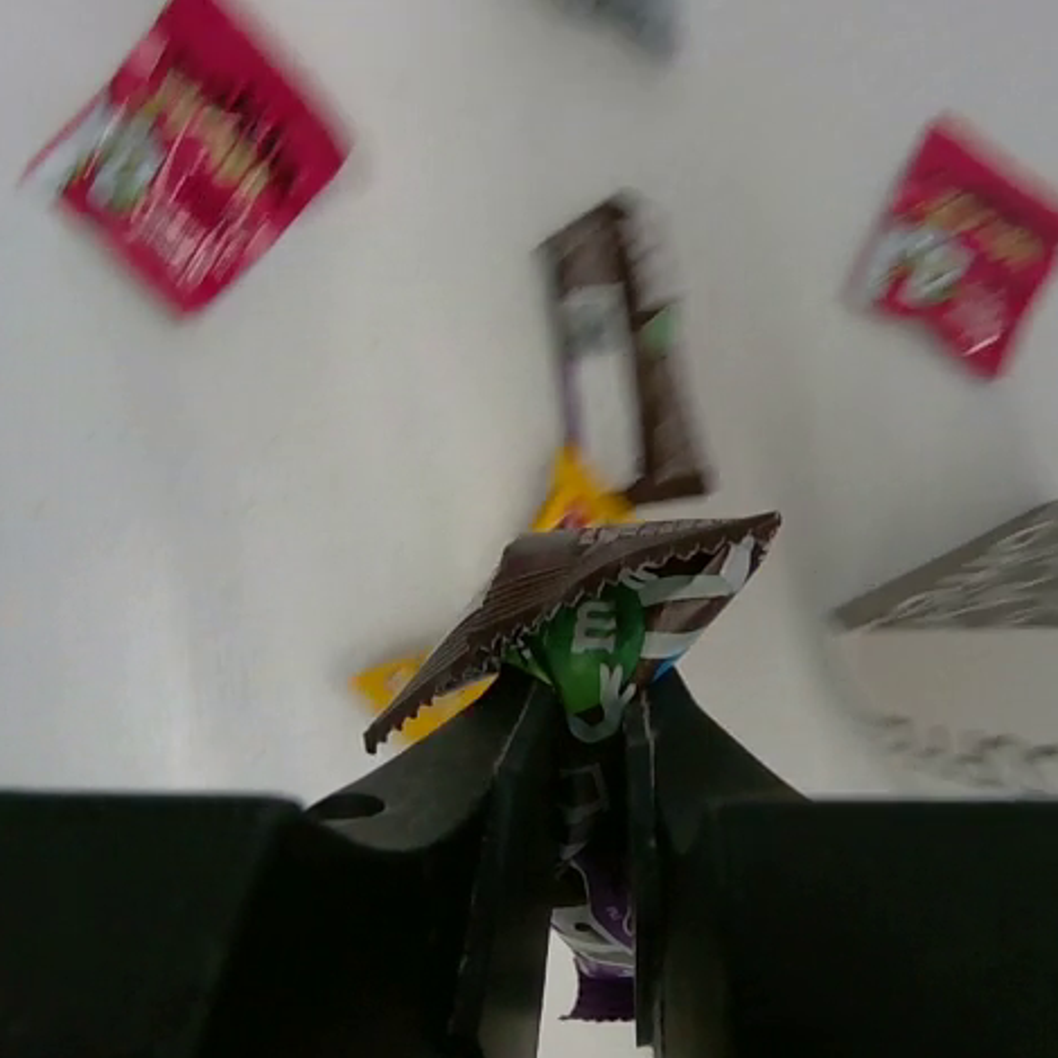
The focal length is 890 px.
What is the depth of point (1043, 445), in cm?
42.9
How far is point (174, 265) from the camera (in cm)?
34.0
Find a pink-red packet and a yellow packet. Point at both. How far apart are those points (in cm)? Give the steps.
Pink-red packet: pixel (201, 152), depth ~ 34.1 cm
Yellow packet: pixel (578, 501), depth ~ 35.4 cm
Difference in the image plane ~ 20.0 cm
Depth difference = 35.4 - 34.1 = 1.3 cm
Distance = sqrt(difference in the image plane**2 + depth difference**2) = sqrt(20.0**2 + 1.3**2) = 20.0 cm
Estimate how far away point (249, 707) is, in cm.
34.6
